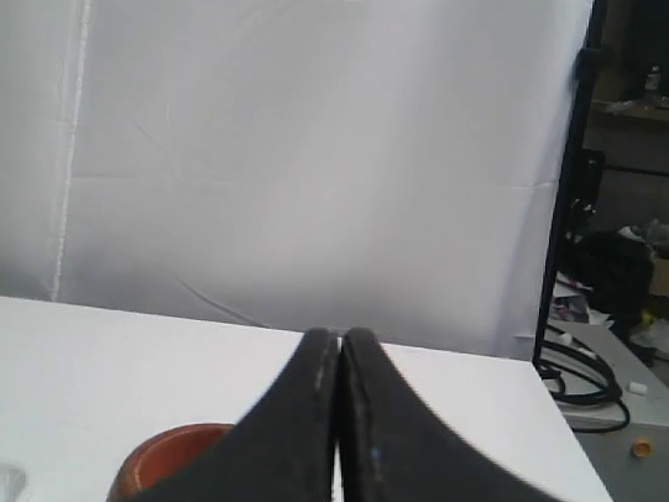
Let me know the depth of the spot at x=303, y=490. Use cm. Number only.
6.2
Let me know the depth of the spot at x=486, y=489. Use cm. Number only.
6.4
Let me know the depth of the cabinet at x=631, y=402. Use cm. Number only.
108.3
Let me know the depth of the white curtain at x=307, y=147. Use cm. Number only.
77.0
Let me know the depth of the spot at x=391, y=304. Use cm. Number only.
81.9
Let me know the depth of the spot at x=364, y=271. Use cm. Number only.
80.9
